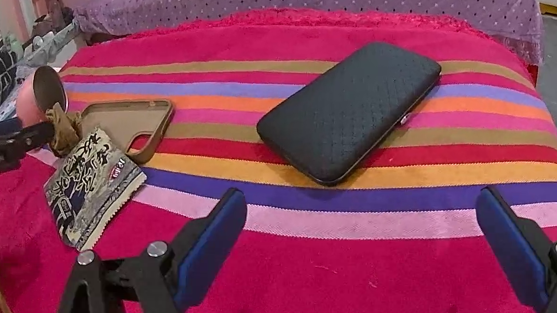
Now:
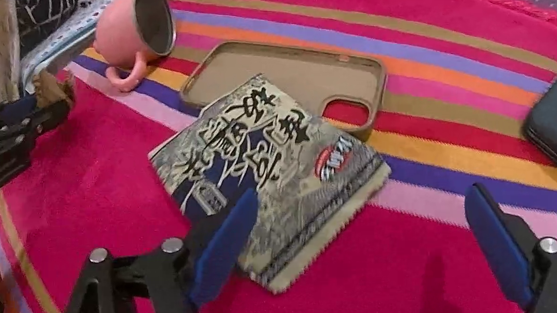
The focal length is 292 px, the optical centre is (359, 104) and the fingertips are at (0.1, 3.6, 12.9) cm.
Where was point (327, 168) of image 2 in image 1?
[112, 179]
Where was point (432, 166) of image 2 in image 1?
[180, 173]
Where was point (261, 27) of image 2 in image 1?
[116, 88]
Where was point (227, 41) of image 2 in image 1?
[90, 104]
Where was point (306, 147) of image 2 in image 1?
[105, 167]
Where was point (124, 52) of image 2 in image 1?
[34, 120]
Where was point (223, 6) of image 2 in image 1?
[97, 75]
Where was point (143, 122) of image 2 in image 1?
[43, 167]
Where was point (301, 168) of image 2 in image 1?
[103, 180]
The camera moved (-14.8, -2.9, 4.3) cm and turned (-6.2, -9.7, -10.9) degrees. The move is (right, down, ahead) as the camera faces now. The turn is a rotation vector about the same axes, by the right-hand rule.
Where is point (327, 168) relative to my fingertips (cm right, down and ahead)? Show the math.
Match in image 1: (112, 179)
Lens distortion: too large to triangulate
Estimated depth ≈ 14.7 cm
Right of the camera = (x - centre x) * depth / focal length = (327 - 359) * 14.7 / 292 = -1.6 cm
Down from the camera = (y - centre y) * depth / focal length = (168 - 104) * 14.7 / 292 = 3.2 cm
From the fingertips = (right, down, depth) - fingertips = (-1.6, 3.2, 14.7) - (0.1, 3.6, 12.9) = (-1.7, -0.4, 1.8) cm
Between the fingers? no
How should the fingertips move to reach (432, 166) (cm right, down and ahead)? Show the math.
Match in image 1: (180, 173)
Lens distortion: too large to triangulate
Estimated depth ≈ 16.1 cm
Right of the camera ≈ 4.2 cm
Down from the camera ≈ 3.6 cm
From the fingertips = (right, down, depth) - fingertips = (4.2, 3.6, 16.1) - (0.1, 3.6, 12.9) = (4.1, 0.0, 3.2) cm
Between the fingers? no
